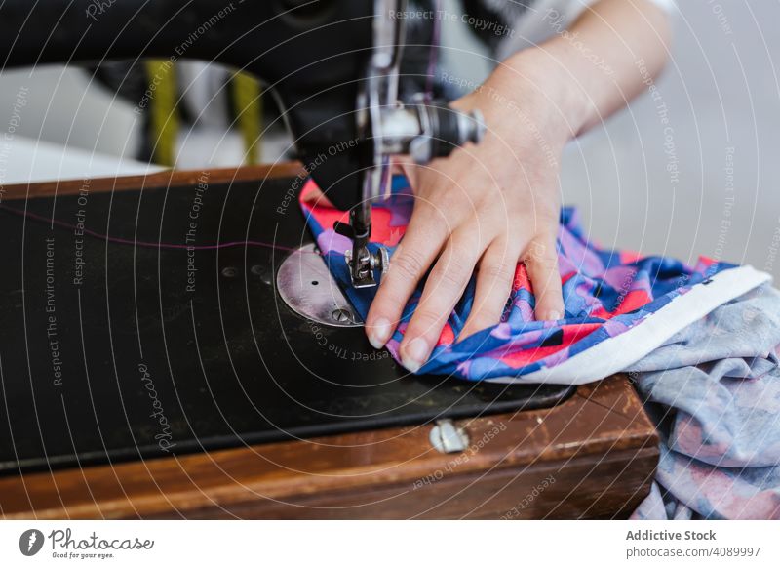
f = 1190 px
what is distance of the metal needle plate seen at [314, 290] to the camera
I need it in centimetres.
Measured from the camera, the metal needle plate seen at [314, 290] is 63.8 cm away.
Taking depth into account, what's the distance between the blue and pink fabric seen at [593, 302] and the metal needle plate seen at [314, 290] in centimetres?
From the blue and pink fabric seen at [593, 302] to the metal needle plate seen at [314, 290] it is 15.1 cm.
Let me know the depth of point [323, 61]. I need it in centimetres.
Measured from the camera, point [323, 61] is 56.6 cm away.
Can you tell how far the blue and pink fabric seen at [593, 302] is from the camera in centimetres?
The distance between the lens and the blue and pink fabric seen at [593, 302] is 64.4 cm.
